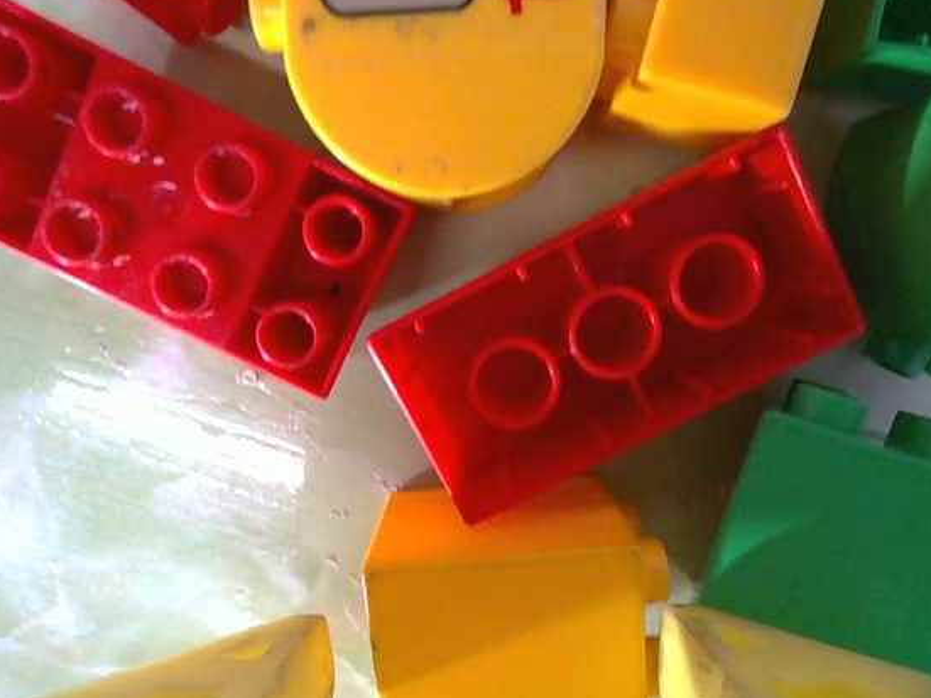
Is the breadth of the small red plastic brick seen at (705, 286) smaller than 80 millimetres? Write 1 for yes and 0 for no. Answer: 1
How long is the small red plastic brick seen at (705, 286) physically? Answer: ~63 millimetres.
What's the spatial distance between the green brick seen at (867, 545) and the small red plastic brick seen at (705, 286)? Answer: ~44 millimetres.
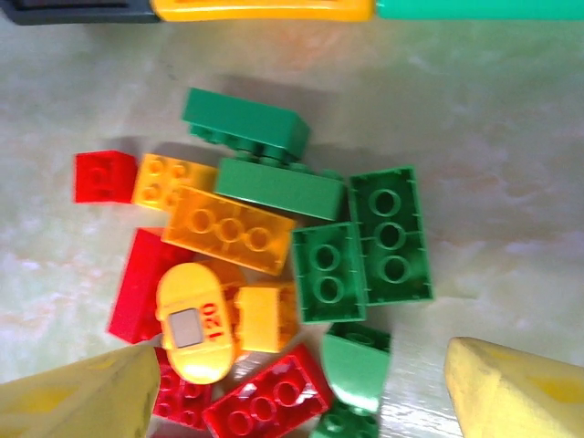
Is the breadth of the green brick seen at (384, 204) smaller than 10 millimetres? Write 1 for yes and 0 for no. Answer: 0
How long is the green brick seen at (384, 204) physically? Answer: ~63 millimetres.
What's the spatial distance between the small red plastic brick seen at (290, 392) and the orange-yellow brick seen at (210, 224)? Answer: ~97 millimetres.
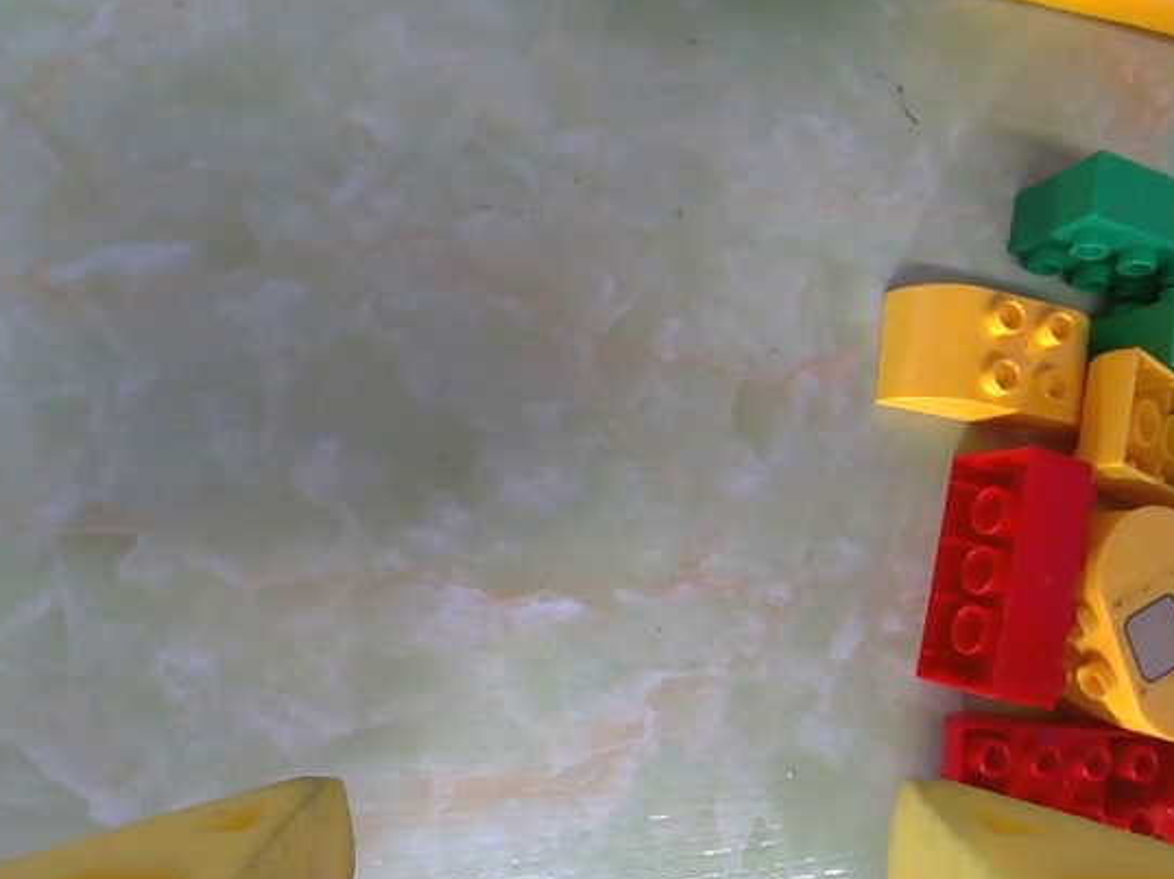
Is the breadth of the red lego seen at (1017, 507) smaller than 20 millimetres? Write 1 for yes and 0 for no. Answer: 0
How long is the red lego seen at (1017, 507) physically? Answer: ~63 millimetres.
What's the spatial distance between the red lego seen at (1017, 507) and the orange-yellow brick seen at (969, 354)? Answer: ~42 millimetres.
